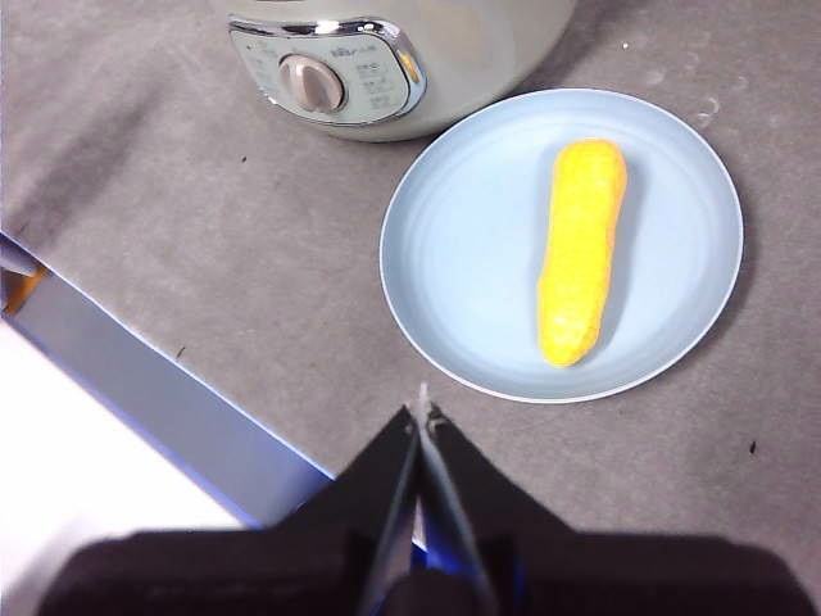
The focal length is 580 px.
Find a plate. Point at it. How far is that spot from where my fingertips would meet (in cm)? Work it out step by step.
Where the fingertips would meet: pixel (420, 417), depth ≈ 13.4 cm
Plate: pixel (436, 245), depth ≈ 36.3 cm
Ahead = object depth - fingertip depth = 36.3 - 13.4 = 22.9 cm
Right of the fingertips ≈ 1.0 cm
Down from the fingertips ≈ -6.4 cm
Total distance = sqrt(ahead^2 + right^2 + down^2) = sqrt(22.9^2 + 1.0^2 + (-6.4)^2) = 23.8 cm
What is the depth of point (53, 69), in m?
0.571
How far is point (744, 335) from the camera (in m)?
0.299
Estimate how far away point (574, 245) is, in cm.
30.6
